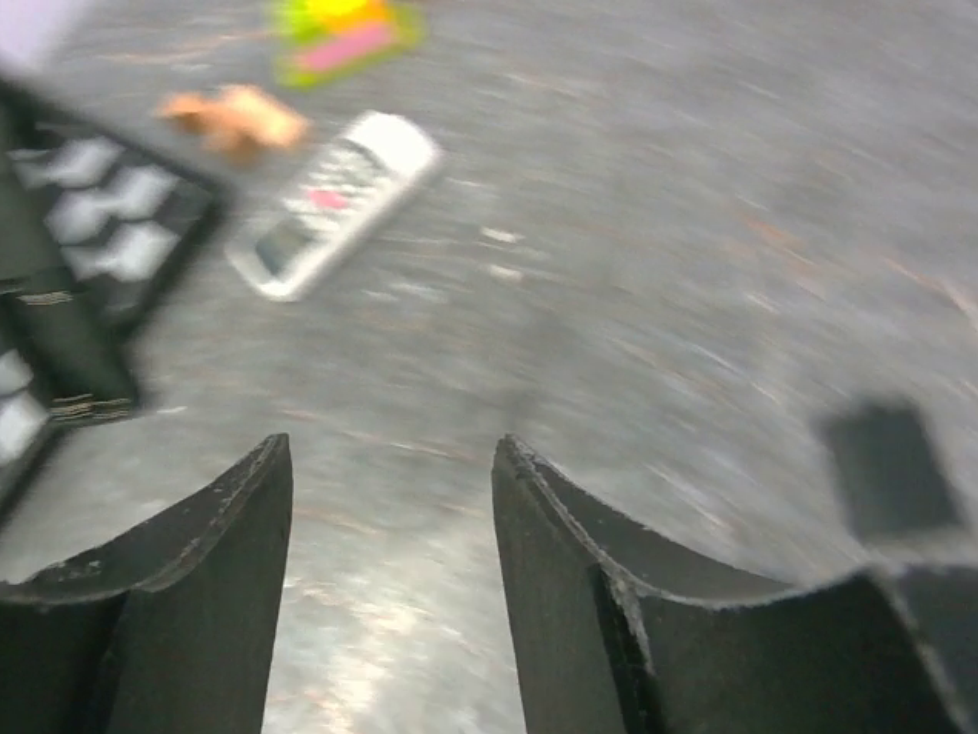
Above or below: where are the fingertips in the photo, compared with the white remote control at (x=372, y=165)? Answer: In the photo, the fingertips are below the white remote control at (x=372, y=165).
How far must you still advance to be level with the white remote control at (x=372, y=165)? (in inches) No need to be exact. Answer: Roughly 11 in ahead of the tips.
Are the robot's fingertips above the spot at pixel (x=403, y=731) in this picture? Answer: Yes.
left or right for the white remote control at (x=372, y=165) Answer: Left, no doubt.
